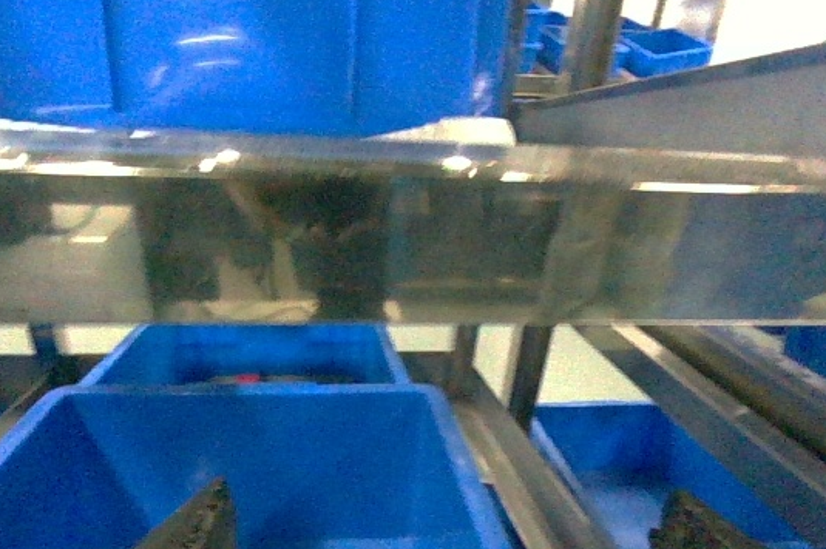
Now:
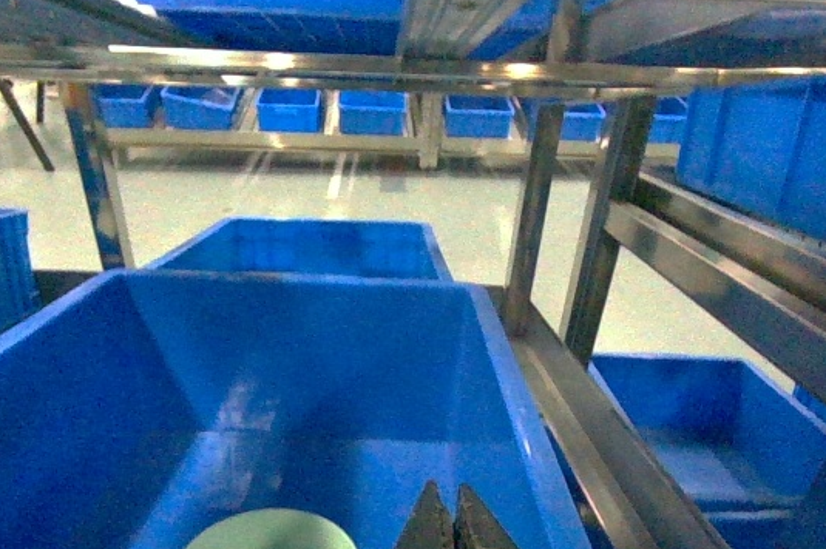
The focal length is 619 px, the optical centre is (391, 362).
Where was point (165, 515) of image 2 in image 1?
out of view
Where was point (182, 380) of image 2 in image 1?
[135, 495]
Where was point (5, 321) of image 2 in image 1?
out of view
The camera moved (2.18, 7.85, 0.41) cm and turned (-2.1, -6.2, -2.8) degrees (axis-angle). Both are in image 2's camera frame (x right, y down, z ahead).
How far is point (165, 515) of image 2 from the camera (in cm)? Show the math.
Match in image 1: out of view, so can't triangulate
Depth ≈ 51.8 cm
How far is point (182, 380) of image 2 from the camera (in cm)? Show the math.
Match in image 1: (135, 495)
Lens distortion: small
With the camera's turn undone = (135, 495) rotated by (2.1, 6.2, 2.8) degrees = (206, 456)
Parallax in y = 456 - 380 = 76 px
Pixels from centre = 456 - 362 = 94 px
Depth = (focal length · move down - pixels from centre · move ahead) / parallax = (619 · 7.85 - 94 · 0.41) / 76 = (4859.15 - 38.54) / 76 = 4820.61 / 76 = 63.4 cm
